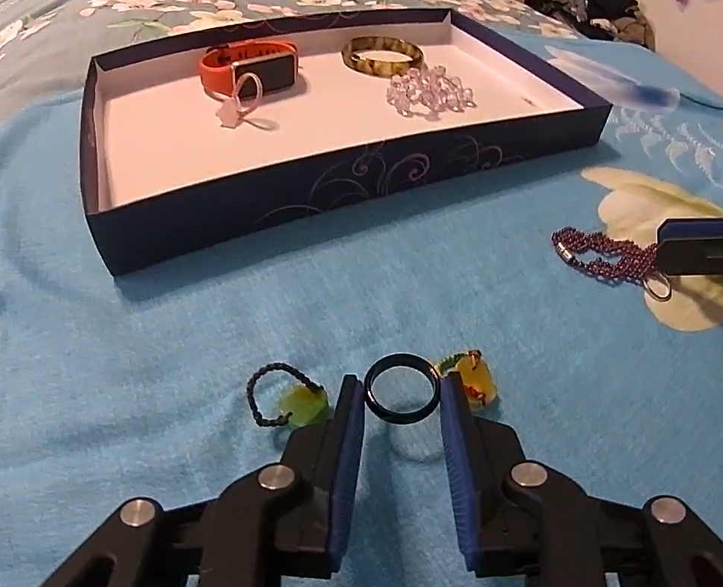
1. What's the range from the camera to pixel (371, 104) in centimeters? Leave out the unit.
27.0
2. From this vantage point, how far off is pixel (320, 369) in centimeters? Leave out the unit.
15.2
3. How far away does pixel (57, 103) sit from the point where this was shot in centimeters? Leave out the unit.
25.7
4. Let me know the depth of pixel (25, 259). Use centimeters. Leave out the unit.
16.7
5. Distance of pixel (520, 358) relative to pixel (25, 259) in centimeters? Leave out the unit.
21.3
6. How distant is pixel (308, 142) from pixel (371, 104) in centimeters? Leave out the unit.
6.0
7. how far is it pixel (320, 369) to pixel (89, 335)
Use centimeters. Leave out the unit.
8.8
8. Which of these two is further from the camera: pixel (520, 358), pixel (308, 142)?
pixel (308, 142)
